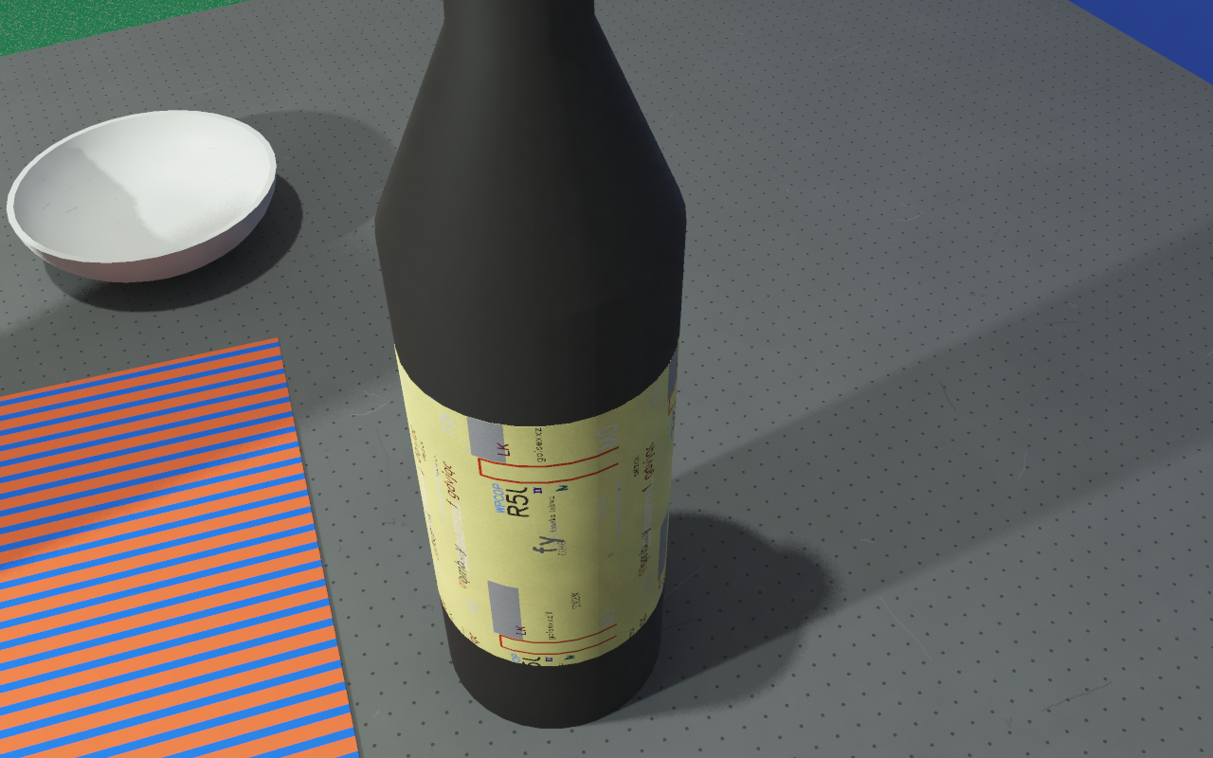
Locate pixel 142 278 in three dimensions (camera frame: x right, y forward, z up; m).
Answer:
(-0.210, 0.521, 0.046)

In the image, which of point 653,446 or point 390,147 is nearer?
point 653,446

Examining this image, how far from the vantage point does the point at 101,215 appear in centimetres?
57.9

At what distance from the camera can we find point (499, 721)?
15.29 inches

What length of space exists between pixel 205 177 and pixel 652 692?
0.37 meters

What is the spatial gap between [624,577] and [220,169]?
36.8cm

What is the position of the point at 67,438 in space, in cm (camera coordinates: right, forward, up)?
(-22.4, 47.8, -2.5)

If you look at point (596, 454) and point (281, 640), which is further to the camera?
point (281, 640)

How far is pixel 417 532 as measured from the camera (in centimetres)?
44.4

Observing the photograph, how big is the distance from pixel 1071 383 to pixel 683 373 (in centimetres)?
16.9

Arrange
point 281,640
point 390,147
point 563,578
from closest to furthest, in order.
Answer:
point 563,578
point 281,640
point 390,147

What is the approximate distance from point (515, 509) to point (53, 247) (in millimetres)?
353

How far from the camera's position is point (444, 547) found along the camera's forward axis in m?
0.34

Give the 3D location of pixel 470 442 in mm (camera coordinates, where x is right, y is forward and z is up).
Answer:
(-34, 289, -16)

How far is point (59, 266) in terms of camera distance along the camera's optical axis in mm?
520

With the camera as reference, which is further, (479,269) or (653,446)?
(653,446)

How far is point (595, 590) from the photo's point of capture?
33.5 centimetres

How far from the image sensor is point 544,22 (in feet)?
0.76

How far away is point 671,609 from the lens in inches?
16.52

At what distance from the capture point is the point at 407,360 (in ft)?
0.94

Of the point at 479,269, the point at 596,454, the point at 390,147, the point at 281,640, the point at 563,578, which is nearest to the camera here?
the point at 479,269

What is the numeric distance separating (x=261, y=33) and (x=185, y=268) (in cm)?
25.5

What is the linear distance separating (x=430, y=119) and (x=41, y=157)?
0.40m
